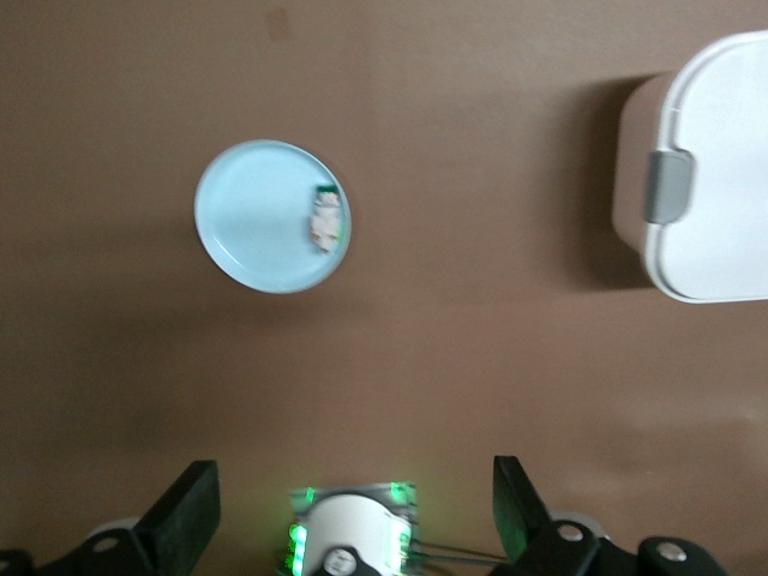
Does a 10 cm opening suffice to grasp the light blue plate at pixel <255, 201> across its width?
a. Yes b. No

b

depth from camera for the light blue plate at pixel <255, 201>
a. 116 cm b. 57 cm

b

